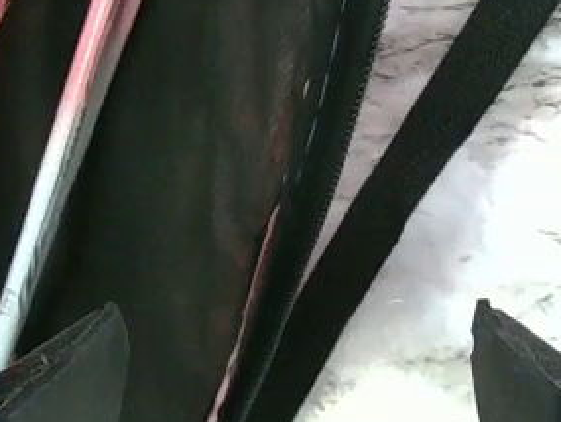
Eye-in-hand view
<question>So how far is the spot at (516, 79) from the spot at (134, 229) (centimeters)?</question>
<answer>12.4</answer>
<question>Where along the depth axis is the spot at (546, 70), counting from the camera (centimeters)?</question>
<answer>21.2</answer>
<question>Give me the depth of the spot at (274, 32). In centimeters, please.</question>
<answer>22.5</answer>
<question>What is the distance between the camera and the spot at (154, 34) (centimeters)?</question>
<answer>23.8</answer>
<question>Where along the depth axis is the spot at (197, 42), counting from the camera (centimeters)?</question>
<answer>23.3</answer>
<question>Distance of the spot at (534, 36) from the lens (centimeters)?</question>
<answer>21.3</answer>
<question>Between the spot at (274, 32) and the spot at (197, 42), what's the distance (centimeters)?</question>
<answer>2.4</answer>
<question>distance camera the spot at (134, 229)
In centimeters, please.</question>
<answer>24.7</answer>
